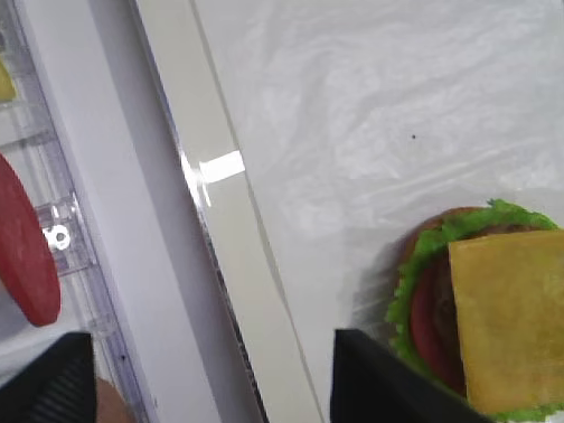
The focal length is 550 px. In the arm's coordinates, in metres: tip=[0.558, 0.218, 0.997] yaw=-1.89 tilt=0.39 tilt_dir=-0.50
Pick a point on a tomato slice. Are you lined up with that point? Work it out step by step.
Tomato slice: pixel (9, 226)
Going straight down, the gripper lands at: (185, 297)
Gap right in the picture ~ -0.074 m
Gap up in the picture ~ 0.037 m
Picture right, in the arm's axes = (cos(yaw), sin(yaw)) = (cos(-1.89), sin(-1.89)) = (-0.314, -0.949)
Picture up, in the arm's axes = (-sin(yaw), cos(yaw)) = (0.949, -0.314)
Move = gap right * picture right + gap up * picture up = -0.074 * (-0.314, -0.949) + 0.037 * (0.949, -0.314) = (0.058, 0.059) m
Target = tip + move = (0.558, 0.218) + (0.058, 0.059) = (0.616, 0.277) m
Distance to move = sqrt(0.058**2 + 0.059**2) = 0.083 m
Lined up (within 0.02 m)? 0.083 >= 0.02, so no
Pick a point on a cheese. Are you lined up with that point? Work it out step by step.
Cheese: pixel (508, 276)
Going straight down, the gripper lands at: (185, 297)
Gap right in the picture ~ 0.149 m
Gap up in the picture ~ 0.014 m
Picture right, in the arm's axes = (cos(yaw), sin(yaw)) = (cos(-1.89), sin(-1.89)) = (-0.314, -0.949)
Picture up, in the arm's axes = (-sin(yaw), cos(yaw)) = (0.949, -0.314)
Move = gap right * picture right + gap up * picture up = 0.149 * (-0.314, -0.949) + 0.014 * (0.949, -0.314) = (-0.034, -0.146) m
Target = tip + move = (0.558, 0.218) + (-0.034, -0.146) = (0.524, 0.072) m
Distance to move = sqrt((-0.034)**2 + (-0.146)**2) = 0.150 m
Lined up (within 0.02 m)? 0.150 >= 0.02, so no
